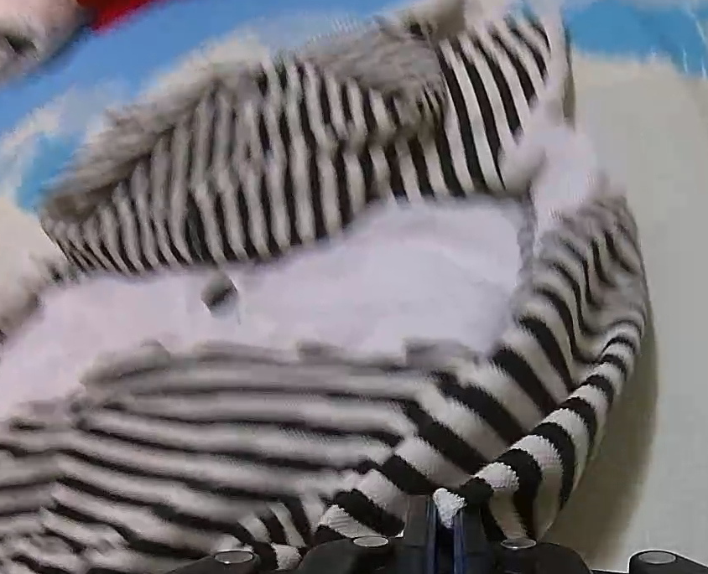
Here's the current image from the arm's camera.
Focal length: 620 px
| camera-to-pixel 149,162 distance | 18.1 inches |
| pixel 139,165 to pixel 383,226 straight line | 8.7 inches |
| closest to lens, pixel 383,226 or pixel 139,165 | pixel 383,226 |
| closer to viewer pixel 228,535 vs pixel 68,241 | pixel 228,535 |
| camera-to-pixel 293,235 distance | 14.5 inches |
| straight-line distance pixel 149,162 to pixel 228,535 | 12.2 inches |
| pixel 236,209 depth from viewpoint | 14.9 inches |
| straight-line distance pixel 293,235 to pixel 236,209 | 1.6 inches |
